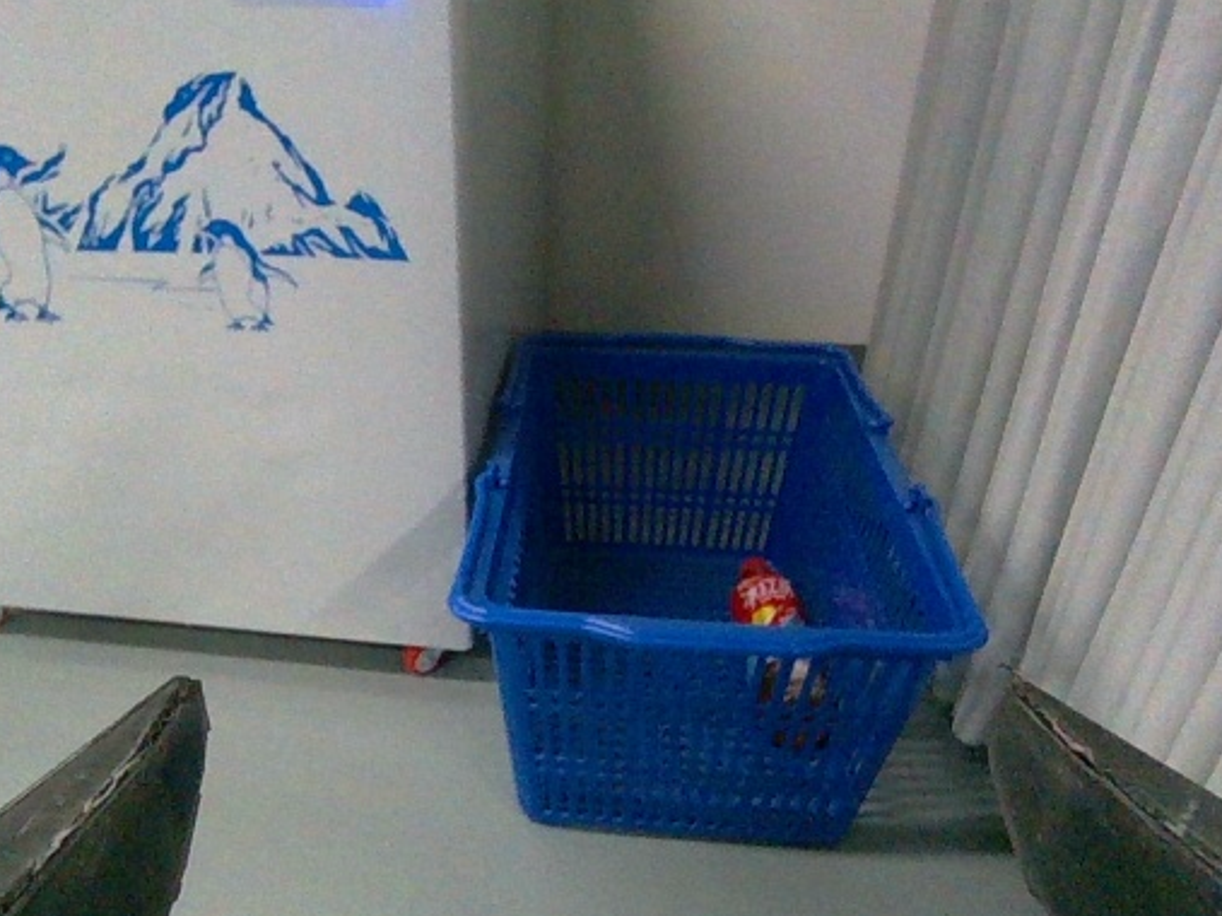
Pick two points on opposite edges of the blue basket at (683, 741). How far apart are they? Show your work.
True size ~ 32.8 cm
Edges: (458, 572), (975, 607)
Apparent size = sqrt((975 - 458)**2 + (607 - 572)**2) = 518 px
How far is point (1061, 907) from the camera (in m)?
0.089
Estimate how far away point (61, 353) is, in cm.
73.5
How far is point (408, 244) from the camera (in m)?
0.661
